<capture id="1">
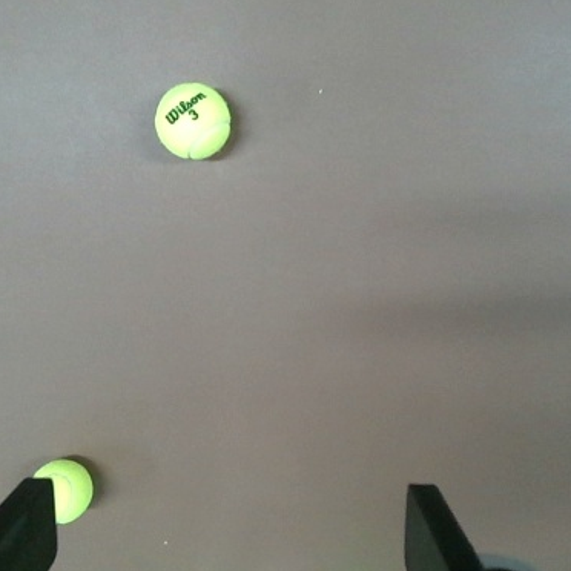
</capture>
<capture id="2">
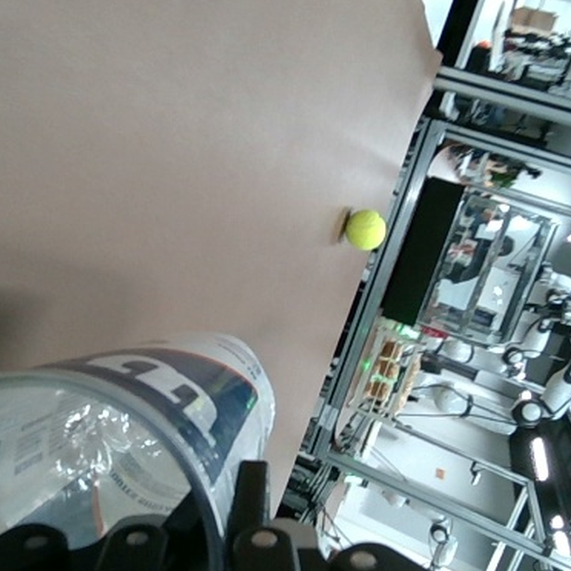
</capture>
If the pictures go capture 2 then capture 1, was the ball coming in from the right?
yes
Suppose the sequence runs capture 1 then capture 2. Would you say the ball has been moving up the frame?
no
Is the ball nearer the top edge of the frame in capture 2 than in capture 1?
no
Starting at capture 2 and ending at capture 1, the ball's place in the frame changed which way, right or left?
left
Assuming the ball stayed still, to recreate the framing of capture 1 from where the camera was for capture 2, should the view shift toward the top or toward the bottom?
toward the bottom
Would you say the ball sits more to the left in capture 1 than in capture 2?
yes
